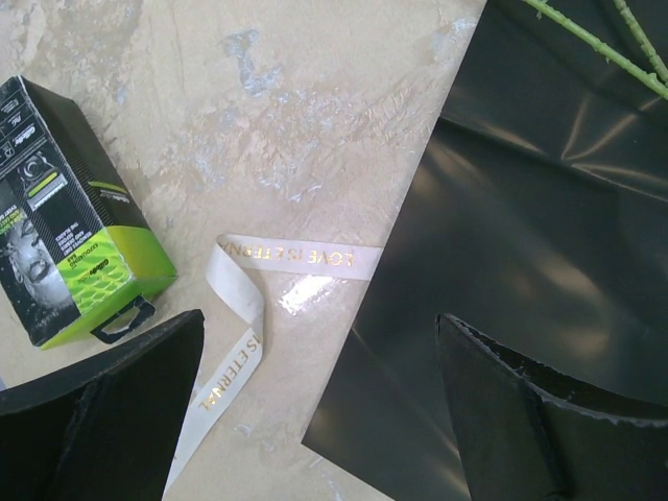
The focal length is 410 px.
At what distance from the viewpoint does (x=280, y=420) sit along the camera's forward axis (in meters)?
0.312

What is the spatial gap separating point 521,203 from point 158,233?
0.280 meters

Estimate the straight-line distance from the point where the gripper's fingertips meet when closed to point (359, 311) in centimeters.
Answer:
15.3

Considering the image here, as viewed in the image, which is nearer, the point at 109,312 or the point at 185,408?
the point at 185,408

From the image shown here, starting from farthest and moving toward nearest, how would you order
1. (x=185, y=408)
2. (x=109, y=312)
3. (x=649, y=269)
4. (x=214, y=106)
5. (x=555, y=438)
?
(x=214, y=106)
(x=109, y=312)
(x=649, y=269)
(x=185, y=408)
(x=555, y=438)

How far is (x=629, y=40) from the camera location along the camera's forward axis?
263 millimetres

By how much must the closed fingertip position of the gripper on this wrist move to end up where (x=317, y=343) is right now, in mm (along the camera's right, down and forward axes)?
(-9, 43, 158)

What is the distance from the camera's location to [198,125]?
32.7 centimetres

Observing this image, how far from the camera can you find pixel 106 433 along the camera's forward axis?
8.5 centimetres

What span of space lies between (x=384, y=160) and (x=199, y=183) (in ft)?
0.487

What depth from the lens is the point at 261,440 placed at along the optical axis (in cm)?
31.5

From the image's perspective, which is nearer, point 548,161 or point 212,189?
point 548,161

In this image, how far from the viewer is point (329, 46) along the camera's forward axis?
0.307 metres

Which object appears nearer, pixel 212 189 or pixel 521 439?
pixel 521 439

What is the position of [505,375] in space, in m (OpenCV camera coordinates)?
(0.036, 0.027, 0.089)

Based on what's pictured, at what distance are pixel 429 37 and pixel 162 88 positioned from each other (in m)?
0.216

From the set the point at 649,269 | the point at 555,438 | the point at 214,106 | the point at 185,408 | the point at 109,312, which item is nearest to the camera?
the point at 555,438

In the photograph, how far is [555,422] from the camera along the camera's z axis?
6.9 cm

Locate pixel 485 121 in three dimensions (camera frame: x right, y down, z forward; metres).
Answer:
(0.101, -0.092, 0.282)

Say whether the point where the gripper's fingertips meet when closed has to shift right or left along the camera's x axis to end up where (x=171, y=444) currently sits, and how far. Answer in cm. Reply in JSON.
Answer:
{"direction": "left", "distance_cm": 4.2}

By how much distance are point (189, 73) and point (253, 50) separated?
0.186ft

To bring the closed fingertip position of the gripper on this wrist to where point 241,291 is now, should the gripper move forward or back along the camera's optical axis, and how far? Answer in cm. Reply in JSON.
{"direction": "forward", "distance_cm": 14.6}

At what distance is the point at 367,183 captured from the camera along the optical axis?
0.987ft

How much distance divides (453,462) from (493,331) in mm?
97

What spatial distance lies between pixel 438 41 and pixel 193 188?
218mm

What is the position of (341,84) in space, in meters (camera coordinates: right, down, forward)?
(0.001, -0.128, 0.305)

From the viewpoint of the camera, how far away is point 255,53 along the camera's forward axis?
318mm
